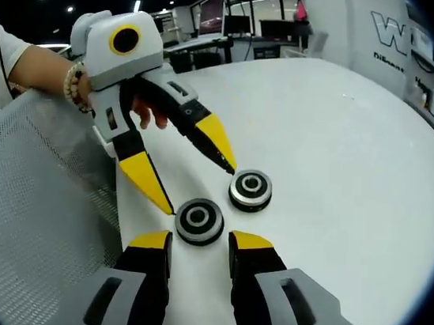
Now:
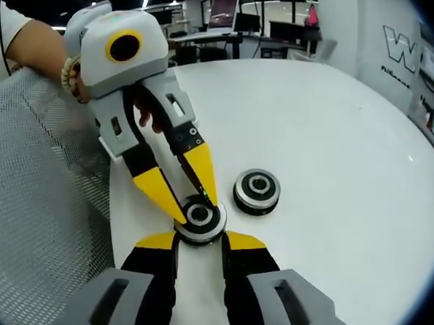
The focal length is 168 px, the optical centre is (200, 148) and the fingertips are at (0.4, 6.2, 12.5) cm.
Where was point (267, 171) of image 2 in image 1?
[259, 171]
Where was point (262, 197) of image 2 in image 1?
[255, 195]
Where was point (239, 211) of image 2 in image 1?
[235, 209]
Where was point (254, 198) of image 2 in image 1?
[248, 196]
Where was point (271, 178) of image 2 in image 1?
[262, 176]
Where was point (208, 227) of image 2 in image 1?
[206, 227]
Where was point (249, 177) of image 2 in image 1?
[242, 178]
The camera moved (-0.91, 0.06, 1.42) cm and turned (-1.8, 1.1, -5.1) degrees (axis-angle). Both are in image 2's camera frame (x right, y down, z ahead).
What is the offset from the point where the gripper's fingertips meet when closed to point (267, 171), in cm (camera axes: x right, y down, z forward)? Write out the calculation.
Match in image 1: (259, 171)
Lens distortion: too large to triangulate
Depth by eye ≈ 15.0 cm
Right of the camera ≈ 6.4 cm
Down from the camera ≈ 2.2 cm
From the fingertips = (right, down, depth) - fingertips = (6.4, 2.2, 15.0) - (0.4, 6.2, 12.5) = (6.0, -4.0, 2.5) cm
Would closing now pinch that exact spot? no
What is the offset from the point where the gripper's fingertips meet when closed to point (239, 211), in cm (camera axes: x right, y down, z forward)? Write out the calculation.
Match in image 1: (235, 209)
Lens distortion: small
Without the rotation = (235, 209) rotated by (1.8, -1.1, 5.1) degrees = (226, 206)
Parallax in x = 226 - 239 = -13 px
Pixels from centre = 226 - 200 = 26 px
Depth = (focal length · move right - pixels from centre · move ahead) / parallax = (168 · (-0.91) - 26 · 1.42) / (-13) = (-152.88 - 36.92) / (-13) = -189.8 / (-13) = 14.6 cm
Right of the camera ≈ 3.6 cm
Down from the camera ≈ 5.9 cm
From the fingertips = (right, down, depth) - fingertips = (3.6, 5.9, 14.6) - (0.4, 6.2, 12.5) = (3.2, -0.3, 2.1) cm
Would closing now pinch that exact spot? no
